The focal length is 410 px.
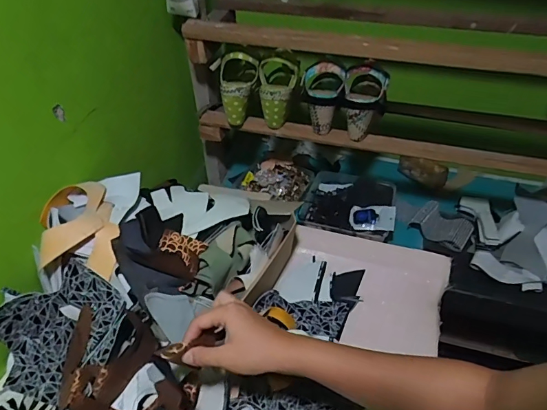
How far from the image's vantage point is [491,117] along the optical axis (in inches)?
35.98

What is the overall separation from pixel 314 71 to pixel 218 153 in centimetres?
37.8

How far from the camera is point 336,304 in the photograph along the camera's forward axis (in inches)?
26.35

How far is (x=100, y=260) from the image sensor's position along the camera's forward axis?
57.0cm

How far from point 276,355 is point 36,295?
38.8 centimetres

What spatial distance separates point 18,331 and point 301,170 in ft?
2.272

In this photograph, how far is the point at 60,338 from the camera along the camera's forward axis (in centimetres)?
59.0

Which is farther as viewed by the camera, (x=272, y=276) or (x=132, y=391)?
(x=272, y=276)

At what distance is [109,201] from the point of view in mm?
657

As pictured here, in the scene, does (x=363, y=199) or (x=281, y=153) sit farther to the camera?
(x=281, y=153)

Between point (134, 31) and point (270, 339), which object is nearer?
point (270, 339)

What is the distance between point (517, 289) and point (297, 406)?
1.878 ft

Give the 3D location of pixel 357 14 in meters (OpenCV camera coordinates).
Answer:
(0.169, -0.383, 0.827)

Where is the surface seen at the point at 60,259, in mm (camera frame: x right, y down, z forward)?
(-306, 79, 590)

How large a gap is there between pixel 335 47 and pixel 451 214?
1.700 ft

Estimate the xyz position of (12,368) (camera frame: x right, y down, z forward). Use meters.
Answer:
(-0.367, 0.230, 0.577)

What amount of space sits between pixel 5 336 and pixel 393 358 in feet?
1.705

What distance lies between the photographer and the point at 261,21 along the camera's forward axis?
0.932m

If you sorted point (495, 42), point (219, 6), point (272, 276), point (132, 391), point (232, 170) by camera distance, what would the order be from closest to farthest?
1. point (132, 391)
2. point (272, 276)
3. point (495, 42)
4. point (219, 6)
5. point (232, 170)

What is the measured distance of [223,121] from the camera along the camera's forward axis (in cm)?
88.8

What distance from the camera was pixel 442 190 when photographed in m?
1.088

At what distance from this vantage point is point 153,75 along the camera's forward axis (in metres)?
0.923

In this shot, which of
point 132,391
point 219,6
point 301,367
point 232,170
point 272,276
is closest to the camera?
point 301,367
